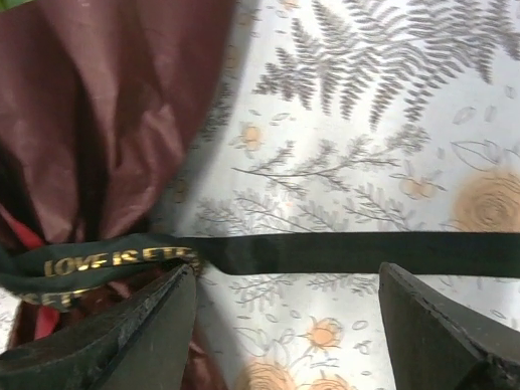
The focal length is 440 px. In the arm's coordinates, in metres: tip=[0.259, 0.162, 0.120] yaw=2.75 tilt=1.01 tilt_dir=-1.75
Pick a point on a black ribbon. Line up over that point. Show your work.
Black ribbon: pixel (57, 270)
Spot straight below the gripper: (351, 270)
Gap right in the image ≈ -0.140 m
Gap up in the image ≈ 0.001 m
Image right, in the arm's axes = (cos(yaw), sin(yaw)) = (cos(2.75), sin(2.75)) = (-0.924, 0.382)
Image up, in the arm's axes = (-sin(yaw), cos(yaw)) = (-0.382, -0.924)
Move = gap right · image right + gap up · image up = -0.140 · (-0.924, 0.382) + 0.001 · (-0.382, -0.924) = (0.129, -0.054) m
New position = tip + move = (0.259, 0.162) + (0.129, -0.054) = (0.388, 0.108) m
Distance to move = √(0.129² + (-0.054)²) = 0.140 m
Lined up before moving (within 0.02 m)? 0.140 ≥ 0.02, so no
